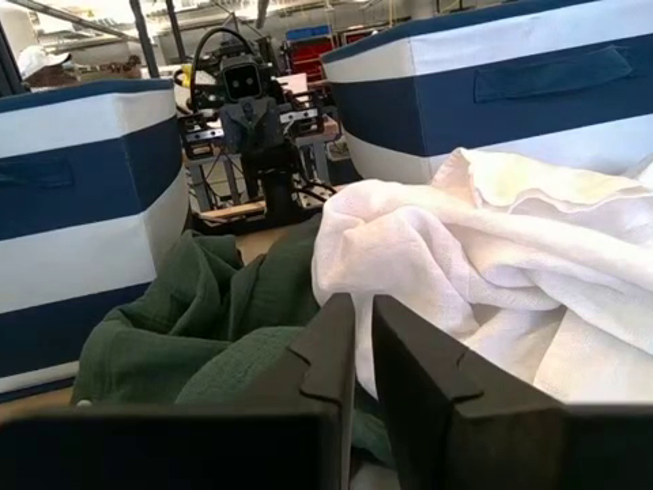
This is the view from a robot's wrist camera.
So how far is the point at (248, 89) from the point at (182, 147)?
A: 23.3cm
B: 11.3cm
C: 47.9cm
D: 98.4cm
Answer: B
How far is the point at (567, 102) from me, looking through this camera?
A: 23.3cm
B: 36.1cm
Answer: B
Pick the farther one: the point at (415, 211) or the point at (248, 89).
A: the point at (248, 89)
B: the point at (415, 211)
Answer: A
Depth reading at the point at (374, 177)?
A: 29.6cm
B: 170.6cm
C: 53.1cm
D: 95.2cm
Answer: C
